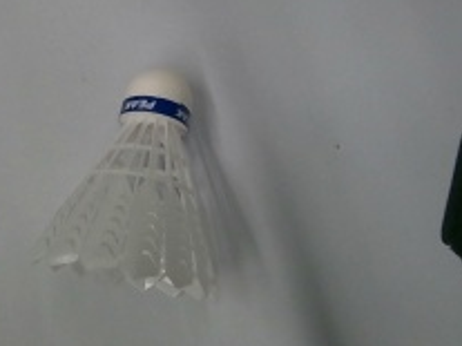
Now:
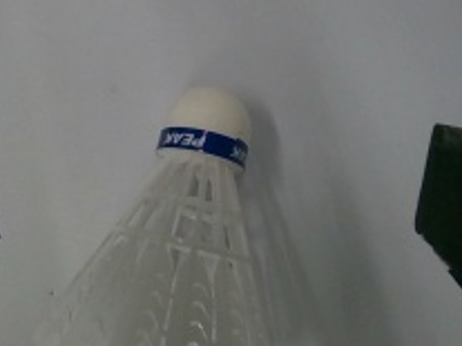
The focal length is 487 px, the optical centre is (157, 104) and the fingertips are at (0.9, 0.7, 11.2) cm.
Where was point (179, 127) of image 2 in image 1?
[135, 96]
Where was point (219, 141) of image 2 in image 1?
[166, 105]
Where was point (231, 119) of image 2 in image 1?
[175, 89]
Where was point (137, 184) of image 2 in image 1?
[101, 148]
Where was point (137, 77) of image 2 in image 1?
[101, 66]
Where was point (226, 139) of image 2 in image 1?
[171, 103]
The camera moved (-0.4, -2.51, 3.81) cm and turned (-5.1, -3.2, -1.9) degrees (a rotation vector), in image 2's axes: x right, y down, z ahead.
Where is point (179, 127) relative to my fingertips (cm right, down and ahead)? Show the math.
Match in image 1: (135, 96)
Lens distortion: small
With the camera's turn undone = (135, 96) rotated by (5.1, 3.2, 1.9) degrees = (163, 52)
Shift in y = 52 - 127 = -75 px
Pixels from centre = 52 - 104 = -52 px
Depth = (focal length * move down - pixels from centre * move ahead) / shift = (487 * (-2.51) - (-52) * 3.81) / (-75) = (-1222.37 - (-198.12)) / (-75) = -1024.25 / (-75) = 13.7 cm
Right of the camera = (x - centre x) * depth / focal length = (179 - 157) * 13.7 / 487 = 0.6 cm
Down from the camera = (y - centre y) * depth / focal length = (127 - 104) * 13.7 / 487 = 0.6 cm
From the fingertips = (right, down, depth) - fingertips = (0.6, 0.6, 13.7) - (0.9, 0.7, 11.2) = (-0.3, -0.1, 2.5) cm
Would closing now pinch that exact spot? no
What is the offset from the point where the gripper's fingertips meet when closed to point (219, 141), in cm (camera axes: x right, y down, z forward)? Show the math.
Match in image 1: (166, 105)
Lens distortion: small
With the camera's turn undone = (166, 105) rotated by (5.1, 3.2, 1.9) degrees = (194, 62)
Shift in y = 62 - 141 = -79 px
Pixels from centre = 62 - 104 = -42 px
Depth = (focal length * move down - pixels from centre * move ahead) / shift = (487 * (-2.51) - (-42) * 3.81) / (-79) = (-1222.37 - (-160.02)) / (-79) = -1062.35 / (-79) = 13.4 cm
Right of the camera = (x - centre x) * depth / focal length = (219 - 157) * 13.4 / 487 = 1.7 cm
Down from the camera = (y - centre y) * depth / focal length = (141 - 104) * 13.4 / 487 = 1.0 cm
From the fingertips = (right, down, depth) - fingertips = (1.7, 1.0, 13.4) - (0.9, 0.7, 11.2) = (0.8, 0.3, 2.2) cm
Would closing now pinch that exact spot? no
